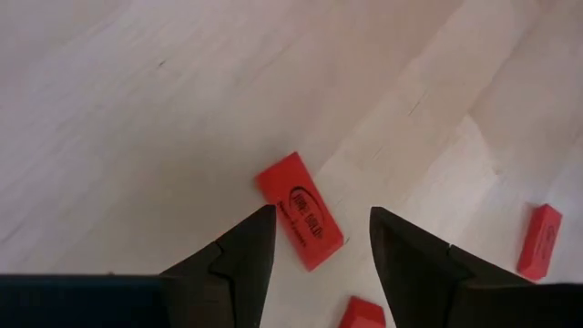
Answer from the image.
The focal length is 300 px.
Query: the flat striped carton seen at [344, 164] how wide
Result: can't see any flat striped carton
